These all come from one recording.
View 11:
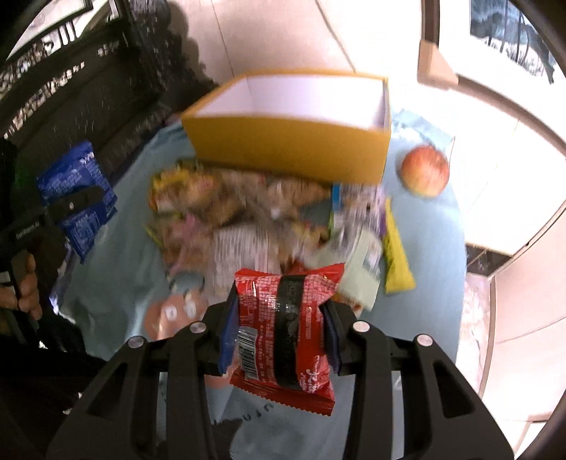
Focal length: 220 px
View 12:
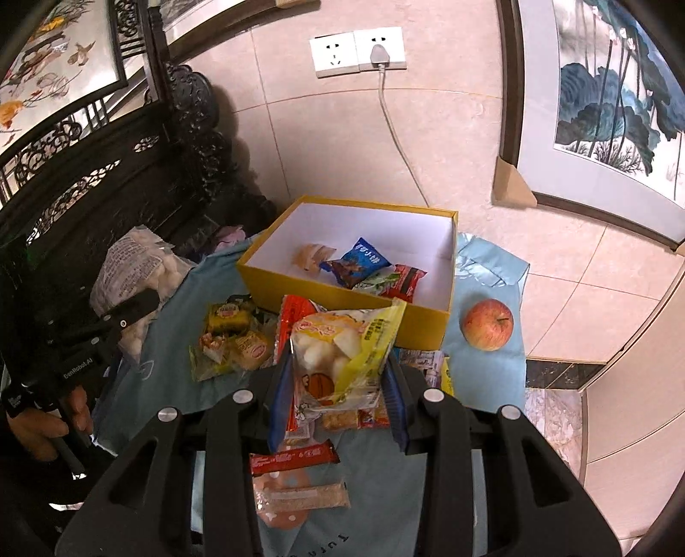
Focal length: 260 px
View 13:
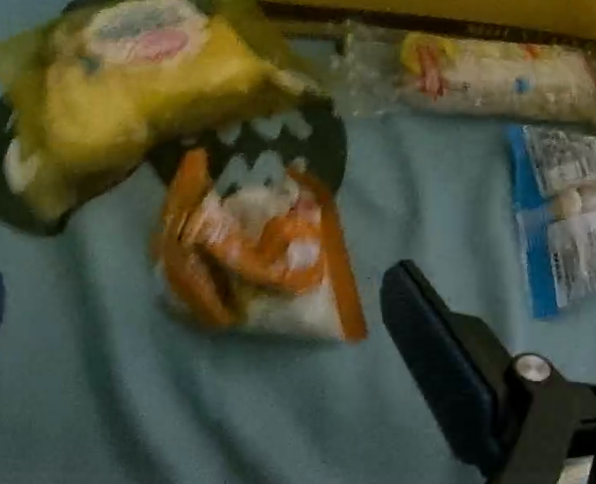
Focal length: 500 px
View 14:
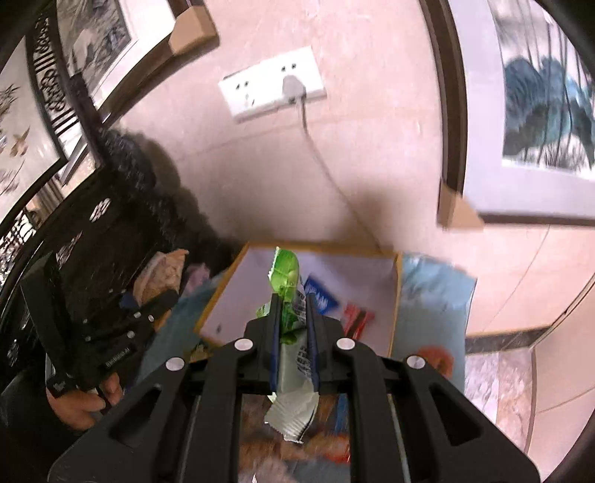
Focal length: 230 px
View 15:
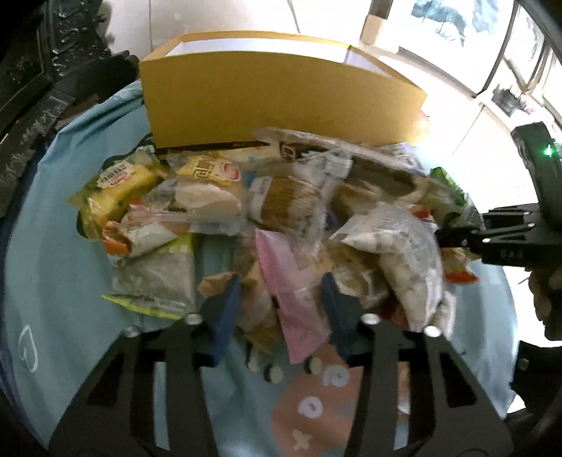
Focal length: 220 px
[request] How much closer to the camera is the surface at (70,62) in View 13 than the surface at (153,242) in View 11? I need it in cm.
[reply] 19.5 cm
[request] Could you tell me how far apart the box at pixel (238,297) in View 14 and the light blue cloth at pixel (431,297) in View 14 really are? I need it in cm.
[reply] around 40.0 cm
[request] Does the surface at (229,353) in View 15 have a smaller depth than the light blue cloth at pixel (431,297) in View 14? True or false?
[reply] true
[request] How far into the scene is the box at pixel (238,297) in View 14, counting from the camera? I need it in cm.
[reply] around 47.1 cm
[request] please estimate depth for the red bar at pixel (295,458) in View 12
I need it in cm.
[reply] around 28.0 cm
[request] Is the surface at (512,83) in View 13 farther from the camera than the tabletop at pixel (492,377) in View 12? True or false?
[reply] false
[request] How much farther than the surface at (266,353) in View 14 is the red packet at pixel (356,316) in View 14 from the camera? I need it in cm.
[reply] around 32.7 cm
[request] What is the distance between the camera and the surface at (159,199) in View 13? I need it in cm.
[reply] around 15.9 cm
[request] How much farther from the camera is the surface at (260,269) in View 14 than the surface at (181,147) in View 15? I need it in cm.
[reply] 32.9 cm
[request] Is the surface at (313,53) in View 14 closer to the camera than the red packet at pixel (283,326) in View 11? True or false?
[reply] false
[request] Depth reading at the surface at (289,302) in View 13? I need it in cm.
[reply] around 13.5 cm
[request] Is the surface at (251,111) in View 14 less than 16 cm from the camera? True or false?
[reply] false
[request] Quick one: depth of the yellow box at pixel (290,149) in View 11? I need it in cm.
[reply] around 27.7 cm
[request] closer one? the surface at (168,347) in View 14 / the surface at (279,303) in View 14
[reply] the surface at (279,303) in View 14
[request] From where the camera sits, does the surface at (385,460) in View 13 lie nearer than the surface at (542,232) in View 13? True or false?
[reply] true
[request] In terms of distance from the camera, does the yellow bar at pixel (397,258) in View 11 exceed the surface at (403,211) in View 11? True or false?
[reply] false
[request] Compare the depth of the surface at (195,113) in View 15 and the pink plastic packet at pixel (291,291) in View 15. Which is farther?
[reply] the surface at (195,113) in View 15
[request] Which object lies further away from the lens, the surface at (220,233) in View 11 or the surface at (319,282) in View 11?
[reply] the surface at (220,233) in View 11
